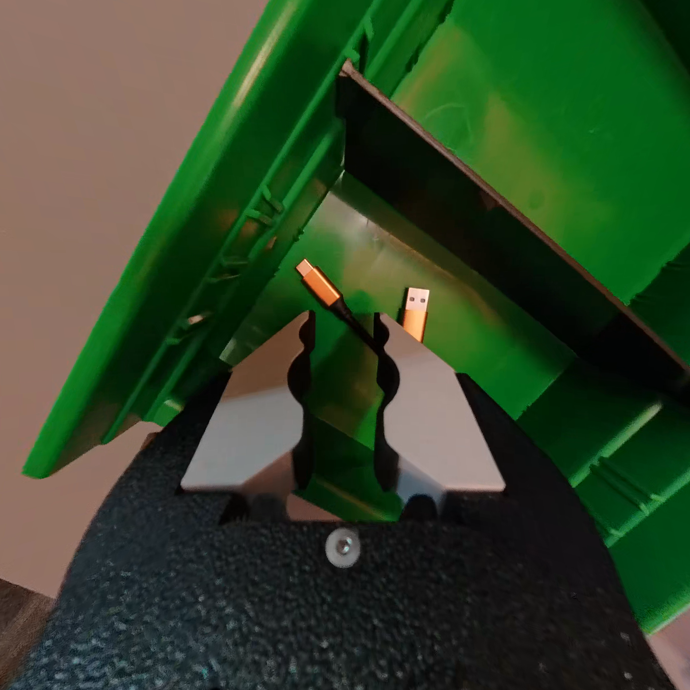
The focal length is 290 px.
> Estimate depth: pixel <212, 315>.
4.4 inches.
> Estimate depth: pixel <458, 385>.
3.6 inches.
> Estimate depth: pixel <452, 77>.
5.5 inches.
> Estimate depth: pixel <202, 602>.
1.7 inches.
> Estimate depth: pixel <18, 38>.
5.0 inches.
